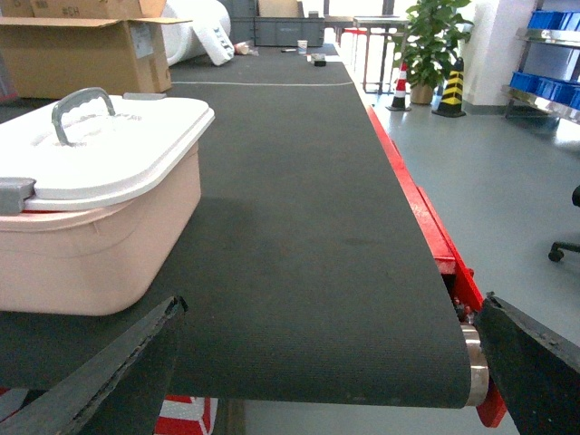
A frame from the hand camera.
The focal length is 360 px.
Measured from the camera, the closer of the surface at column 261, row 253 and the surface at column 55, row 215 is the surface at column 55, row 215.
distance from the surface at column 55, row 215 to the surface at column 87, row 400 is roughly 275 millimeters
The distance from the camera to the surface at column 363, row 125 is 1018 millimeters.
The image puts the surface at column 335, row 391 at a depth of 355 millimeters.
The camera sees the surface at column 370, row 225 at a depth of 558 millimeters.
